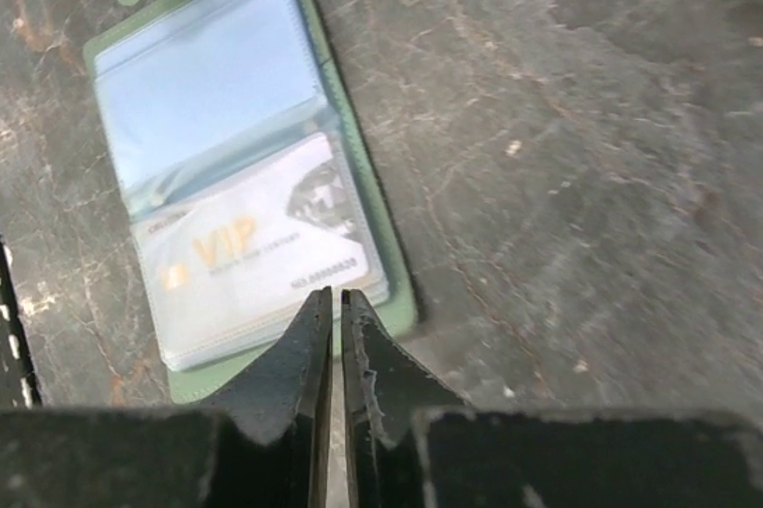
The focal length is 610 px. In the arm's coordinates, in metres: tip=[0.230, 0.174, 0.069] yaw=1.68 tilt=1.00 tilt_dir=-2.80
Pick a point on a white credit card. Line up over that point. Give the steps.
White credit card: pixel (257, 244)
Spot straight below the gripper: (394, 294)
Error right in the image ≈ -0.048 m
Error up in the image ≈ 0.017 m
Image right, in the arm's axes = (cos(yaw), sin(yaw)) = (cos(1.68), sin(1.68)) = (-0.109, 0.994)
Image up, in the arm's axes = (-sin(yaw), cos(yaw)) = (-0.994, -0.109)
Move = error right * image right + error up * image up = -0.048 * (-0.109, 0.994) + 0.017 * (-0.994, -0.109) = (-0.012, -0.050) m
New position = tip + move = (0.230, 0.174) + (-0.012, -0.050) = (0.218, 0.124) m
Distance to move = sqrt((-0.012)^2 + (-0.050)^2) = 0.051 m
Lined up before the move (within 0.02 m)? 0.051 >= 0.02, so no
